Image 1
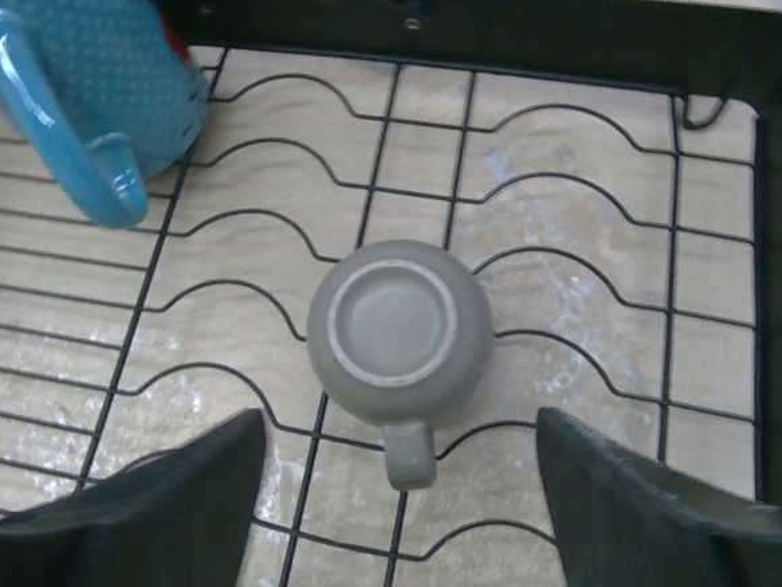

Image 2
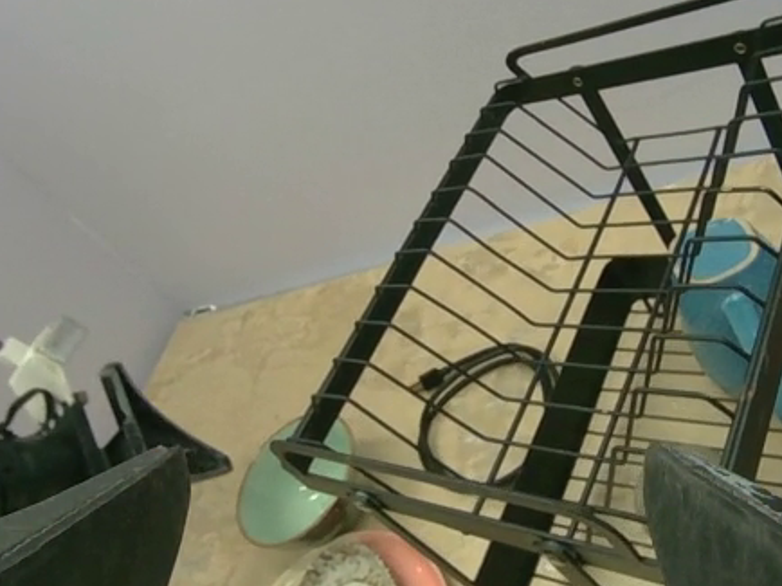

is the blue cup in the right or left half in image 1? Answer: left
